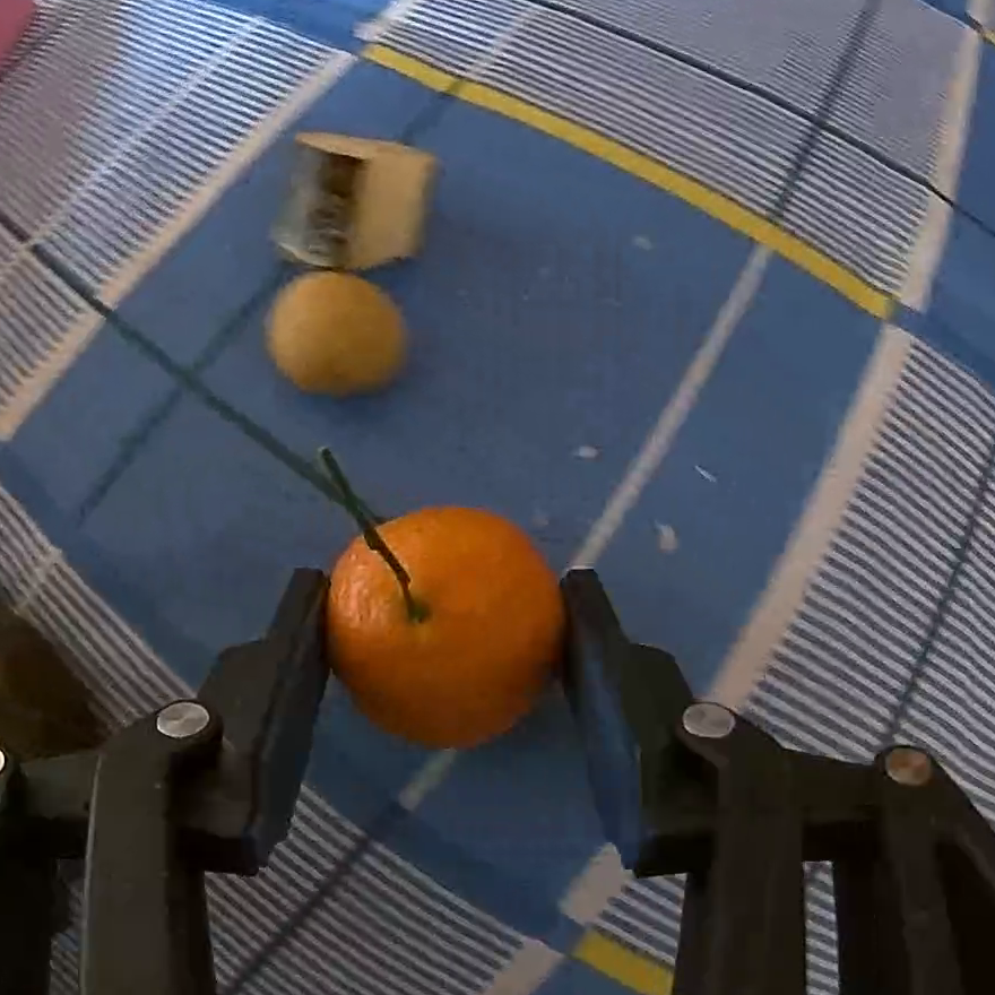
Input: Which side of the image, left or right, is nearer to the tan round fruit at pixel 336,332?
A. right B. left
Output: B.
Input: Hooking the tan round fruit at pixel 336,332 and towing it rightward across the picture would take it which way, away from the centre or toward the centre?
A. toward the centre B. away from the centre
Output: A.
